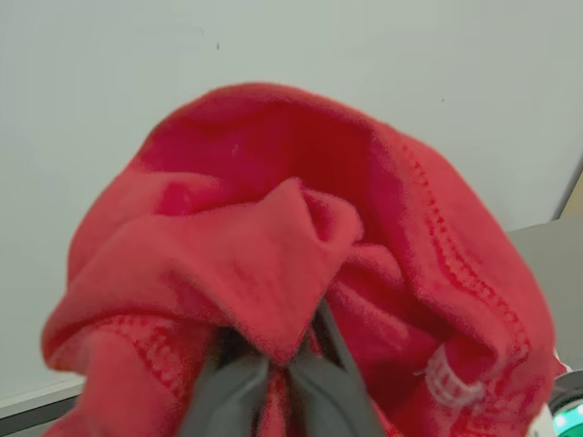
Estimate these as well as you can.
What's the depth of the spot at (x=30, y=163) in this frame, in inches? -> Estimated at 24in.
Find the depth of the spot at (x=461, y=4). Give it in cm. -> 99cm, roughly.
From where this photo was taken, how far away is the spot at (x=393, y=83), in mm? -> The depth is 965mm.
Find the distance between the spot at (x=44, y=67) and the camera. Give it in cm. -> Estimated at 57cm.
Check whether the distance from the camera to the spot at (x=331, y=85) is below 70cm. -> No
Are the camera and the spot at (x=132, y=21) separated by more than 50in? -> No
